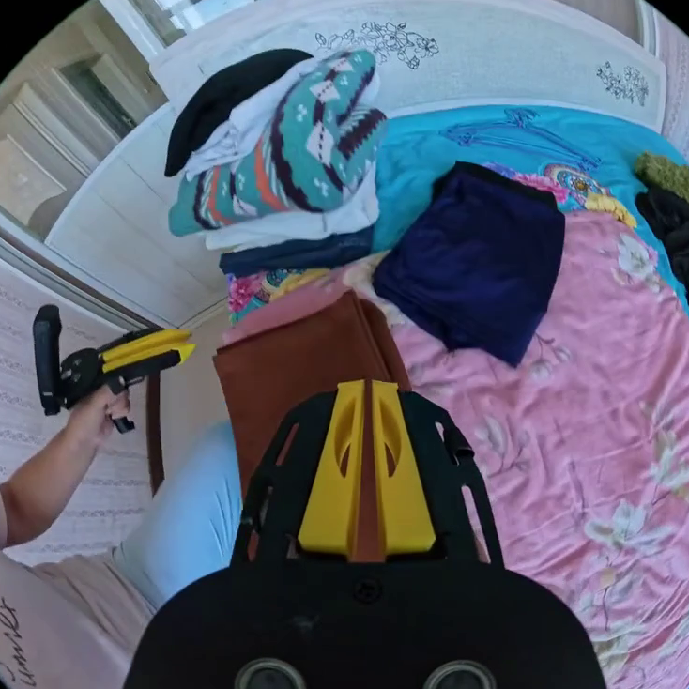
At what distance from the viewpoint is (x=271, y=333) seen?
1.233ft

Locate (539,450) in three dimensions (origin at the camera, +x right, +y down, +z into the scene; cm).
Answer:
(24.7, 12.7, 25.2)

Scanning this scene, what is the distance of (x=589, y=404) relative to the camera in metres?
0.245

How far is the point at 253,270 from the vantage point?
539mm

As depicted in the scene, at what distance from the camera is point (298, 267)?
1.644 feet

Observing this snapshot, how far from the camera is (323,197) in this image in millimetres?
295

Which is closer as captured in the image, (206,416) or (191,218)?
(191,218)

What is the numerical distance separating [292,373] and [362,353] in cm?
10.4

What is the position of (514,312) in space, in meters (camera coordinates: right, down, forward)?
(0.233, -0.052, 0.314)

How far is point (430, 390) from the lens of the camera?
1.087 ft

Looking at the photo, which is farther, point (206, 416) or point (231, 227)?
point (206, 416)

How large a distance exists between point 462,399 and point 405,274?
0.672ft

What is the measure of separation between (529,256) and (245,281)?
1.810 ft

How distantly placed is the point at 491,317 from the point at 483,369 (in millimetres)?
73

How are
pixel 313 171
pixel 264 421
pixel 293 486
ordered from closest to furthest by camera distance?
pixel 293 486
pixel 313 171
pixel 264 421

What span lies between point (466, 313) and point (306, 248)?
1.017 feet

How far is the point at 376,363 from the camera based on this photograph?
1.030ft

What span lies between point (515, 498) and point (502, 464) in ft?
0.164

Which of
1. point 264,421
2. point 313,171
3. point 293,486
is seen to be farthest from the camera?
point 264,421

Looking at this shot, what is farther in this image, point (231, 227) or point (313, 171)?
point (231, 227)

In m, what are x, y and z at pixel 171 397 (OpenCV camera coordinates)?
(-1.032, 0.275, 1.342)

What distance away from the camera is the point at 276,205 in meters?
0.316

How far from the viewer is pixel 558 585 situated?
166 mm
